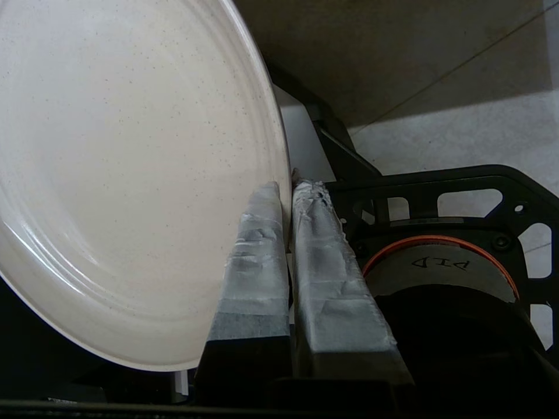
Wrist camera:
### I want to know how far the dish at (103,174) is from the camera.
Approximately 18.7 cm.

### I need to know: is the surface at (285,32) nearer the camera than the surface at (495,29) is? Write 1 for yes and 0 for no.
0

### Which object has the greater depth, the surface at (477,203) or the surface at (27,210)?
The surface at (477,203) is the more distant one.

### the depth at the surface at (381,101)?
Its depth is about 65.1 cm.

